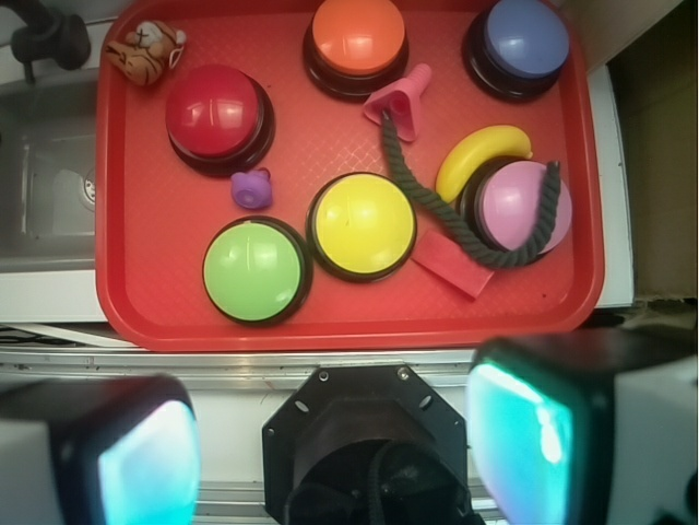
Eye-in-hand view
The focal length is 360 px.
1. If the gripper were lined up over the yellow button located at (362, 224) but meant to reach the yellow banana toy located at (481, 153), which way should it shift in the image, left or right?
right
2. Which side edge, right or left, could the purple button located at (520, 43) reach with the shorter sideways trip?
right
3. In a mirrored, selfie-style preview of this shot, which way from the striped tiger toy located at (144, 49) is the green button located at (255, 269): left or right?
left
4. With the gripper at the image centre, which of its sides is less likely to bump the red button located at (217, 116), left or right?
right
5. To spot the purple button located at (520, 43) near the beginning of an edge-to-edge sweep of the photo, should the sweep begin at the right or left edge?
right
